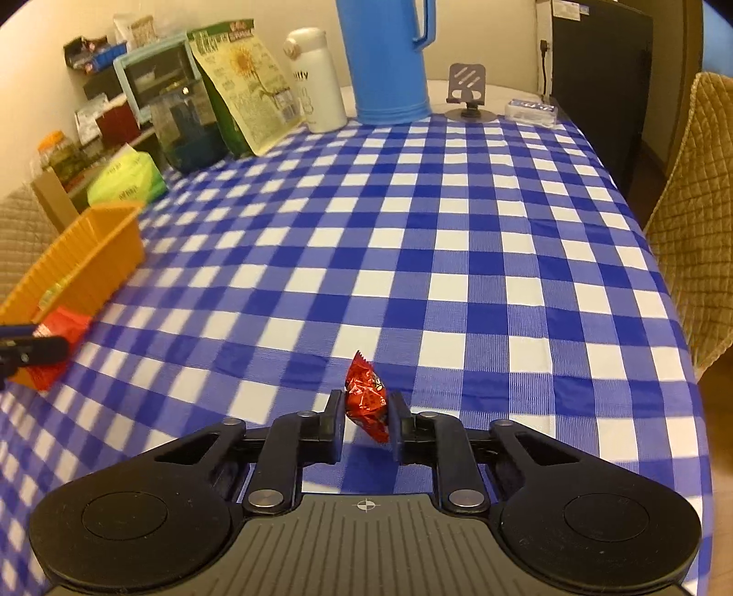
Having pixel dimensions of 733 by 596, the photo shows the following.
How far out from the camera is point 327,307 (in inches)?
9.82

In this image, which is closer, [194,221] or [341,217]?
[341,217]

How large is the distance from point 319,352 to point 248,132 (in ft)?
1.412

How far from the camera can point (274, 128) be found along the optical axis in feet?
1.691

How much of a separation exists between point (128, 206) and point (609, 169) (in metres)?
1.101

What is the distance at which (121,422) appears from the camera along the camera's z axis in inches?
8.24

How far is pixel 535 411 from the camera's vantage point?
0.173 meters

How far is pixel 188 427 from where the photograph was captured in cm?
20.0

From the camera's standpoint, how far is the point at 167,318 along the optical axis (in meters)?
0.274

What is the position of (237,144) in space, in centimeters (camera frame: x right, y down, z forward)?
(-20.9, -28.3, 48.4)

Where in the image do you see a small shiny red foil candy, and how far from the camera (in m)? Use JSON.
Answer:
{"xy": [365, 400], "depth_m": 0.137}

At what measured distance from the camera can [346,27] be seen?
0.393m

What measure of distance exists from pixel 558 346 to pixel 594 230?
5.85 inches

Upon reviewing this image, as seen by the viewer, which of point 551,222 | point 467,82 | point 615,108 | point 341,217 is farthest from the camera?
point 615,108

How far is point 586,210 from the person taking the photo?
0.920 feet

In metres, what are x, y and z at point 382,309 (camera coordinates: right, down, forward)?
(0.013, -0.006, 0.240)

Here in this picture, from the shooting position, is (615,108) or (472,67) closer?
(472,67)

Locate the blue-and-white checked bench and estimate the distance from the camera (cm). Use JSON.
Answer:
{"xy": [458, 256], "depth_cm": 26.2}

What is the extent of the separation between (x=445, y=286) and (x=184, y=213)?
0.366 meters
